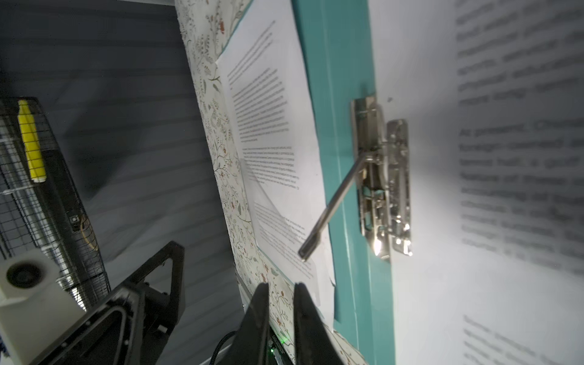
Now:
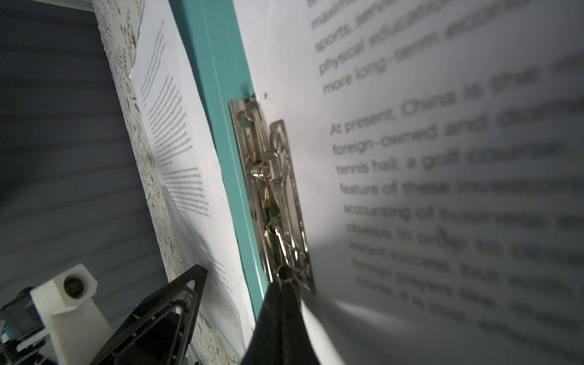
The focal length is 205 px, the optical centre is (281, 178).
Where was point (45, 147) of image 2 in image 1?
[142, 124]
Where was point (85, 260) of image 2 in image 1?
[170, 217]
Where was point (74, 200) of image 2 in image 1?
[162, 168]
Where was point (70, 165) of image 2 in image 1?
[158, 140]
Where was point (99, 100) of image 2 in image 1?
[178, 84]
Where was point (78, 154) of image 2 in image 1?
[164, 130]
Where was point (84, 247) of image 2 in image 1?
[169, 207]
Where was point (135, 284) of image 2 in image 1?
[205, 241]
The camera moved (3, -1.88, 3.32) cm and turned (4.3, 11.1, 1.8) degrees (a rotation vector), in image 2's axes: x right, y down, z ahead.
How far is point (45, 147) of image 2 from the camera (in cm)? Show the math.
In image 1: (142, 124)
Lens distortion: small
Corrected for the turn = (142, 124) rotated by (-4.3, -11.1, -1.8) degrees = (76, 138)
Disparity in x = 76 − 45 = 31 px
Pixels from centre = 76 − 281 = -205 px
Depth = (focal length × move right − pixels from centre × move ahead) ÷ disparity = (205 × 3 − (-205) × 3.32) ÷ 31 = (615 − (-680.6)) ÷ 31 = 1295.6 ÷ 31 = 41.8 cm
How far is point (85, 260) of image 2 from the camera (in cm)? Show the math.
In image 1: (170, 217)
Lens distortion: small
Corrected for the turn = (170, 217) rotated by (-4.3, -11.1, -1.8) degrees = (111, 245)
Disparity in x = 111 − 85 = 26 px
Pixels from centre = 111 − 281 = -170 px
Depth = (focal length × move right − pixels from centre × move ahead) ÷ disparity = (205 × 3 − (-170) × 3.32) ÷ 26 = (615 − (-564.4)) ÷ 26 = 1179.4 ÷ 26 = 45.4 cm
